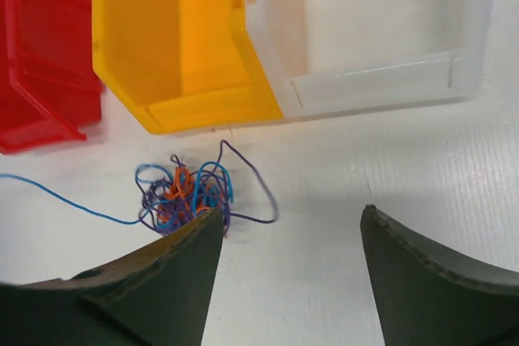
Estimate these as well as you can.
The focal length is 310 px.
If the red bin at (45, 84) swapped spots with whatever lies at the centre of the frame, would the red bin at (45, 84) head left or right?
right
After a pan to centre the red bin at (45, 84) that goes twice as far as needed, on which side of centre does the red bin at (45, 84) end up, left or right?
right
